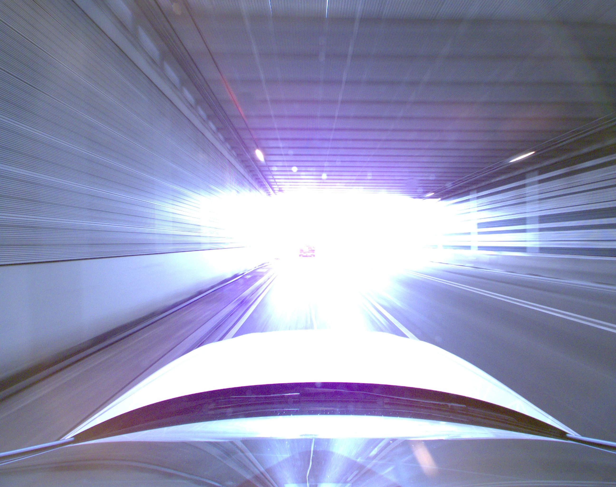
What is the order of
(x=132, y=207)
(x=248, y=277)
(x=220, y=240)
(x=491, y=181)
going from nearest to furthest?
(x=132, y=207), (x=220, y=240), (x=248, y=277), (x=491, y=181)

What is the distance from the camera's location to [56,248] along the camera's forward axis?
2.90 metres

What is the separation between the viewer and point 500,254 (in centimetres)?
1200

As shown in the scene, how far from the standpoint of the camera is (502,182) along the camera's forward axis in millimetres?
13267

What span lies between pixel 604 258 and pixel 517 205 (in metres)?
4.47

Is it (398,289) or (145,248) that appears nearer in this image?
(145,248)

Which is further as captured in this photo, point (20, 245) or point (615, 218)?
point (615, 218)

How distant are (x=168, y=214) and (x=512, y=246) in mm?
16164

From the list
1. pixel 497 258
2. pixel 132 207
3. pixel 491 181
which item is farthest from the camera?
pixel 491 181

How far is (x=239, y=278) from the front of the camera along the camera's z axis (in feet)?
32.2

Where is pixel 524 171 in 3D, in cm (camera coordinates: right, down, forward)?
(1118, -366, 1215)

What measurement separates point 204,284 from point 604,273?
13060 mm

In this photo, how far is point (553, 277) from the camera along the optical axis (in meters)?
9.12

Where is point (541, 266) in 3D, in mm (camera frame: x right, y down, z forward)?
(9781, 1026, 9817)

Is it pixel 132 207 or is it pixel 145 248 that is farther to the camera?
pixel 145 248

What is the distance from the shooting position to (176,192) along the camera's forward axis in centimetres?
562

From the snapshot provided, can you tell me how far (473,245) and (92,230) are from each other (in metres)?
18.8

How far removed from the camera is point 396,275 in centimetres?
1055

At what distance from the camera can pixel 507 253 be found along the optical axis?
13025mm

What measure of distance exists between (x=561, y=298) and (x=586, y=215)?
21.0 ft

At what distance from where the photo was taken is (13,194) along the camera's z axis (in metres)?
2.49

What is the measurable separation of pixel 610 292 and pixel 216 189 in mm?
12059

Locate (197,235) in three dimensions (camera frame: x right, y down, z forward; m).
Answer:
(-3.26, -0.19, 6.54)
